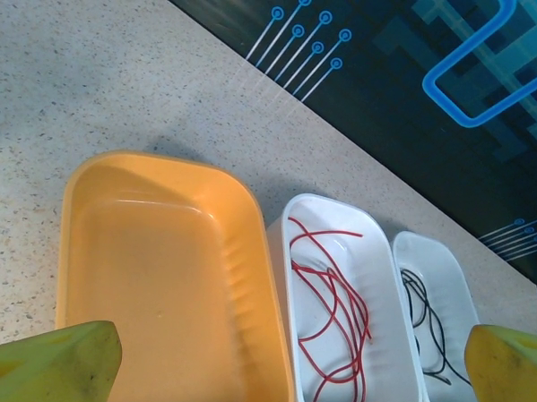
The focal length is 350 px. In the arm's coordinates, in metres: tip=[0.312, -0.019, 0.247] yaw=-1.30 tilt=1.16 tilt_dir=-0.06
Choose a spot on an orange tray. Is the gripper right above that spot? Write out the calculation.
Orange tray: at (164, 254)
Going straight down, the gripper lands at: (101, 400)
Error right in the image: about 0.021 m
Error up in the image: about 0.123 m
Image right, in the arm's axes = (cos(yaw), sin(yaw)) = (cos(-1.30), sin(-1.30)) = (0.267, -0.964)
Image up, in the arm's axes = (-sin(yaw), cos(yaw)) = (0.964, 0.267)
Move = error right * image right + error up * image up = 0.021 * (0.267, -0.964) + 0.123 * (0.964, 0.267) = (0.124, 0.013) m
New position = tip + move = (0.312, -0.019) + (0.124, 0.013) = (0.436, -0.006) m
Distance to move = sqrt(0.124^2 + 0.013^2) = 0.125 m
Lined up (within 0.02 m)? 0.125 >= 0.02, so no
